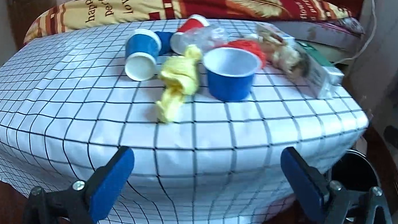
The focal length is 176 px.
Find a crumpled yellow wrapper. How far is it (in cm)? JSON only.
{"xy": [179, 81], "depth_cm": 21.7}
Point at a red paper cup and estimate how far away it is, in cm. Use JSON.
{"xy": [189, 31], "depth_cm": 29.1}
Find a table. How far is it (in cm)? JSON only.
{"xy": [67, 97], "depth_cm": 24.0}
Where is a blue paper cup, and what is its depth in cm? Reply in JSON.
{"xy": [141, 55], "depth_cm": 25.4}
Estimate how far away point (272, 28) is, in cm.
39.1
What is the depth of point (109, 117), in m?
0.21
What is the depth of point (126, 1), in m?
0.56
